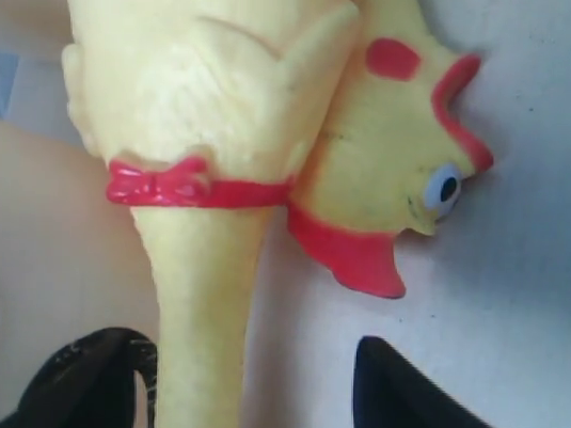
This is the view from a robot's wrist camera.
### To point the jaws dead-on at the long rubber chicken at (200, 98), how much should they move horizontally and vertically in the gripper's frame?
Shift 0.4in to the left and 2.3in up.

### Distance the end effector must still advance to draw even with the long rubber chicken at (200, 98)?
Something like 1.0in.

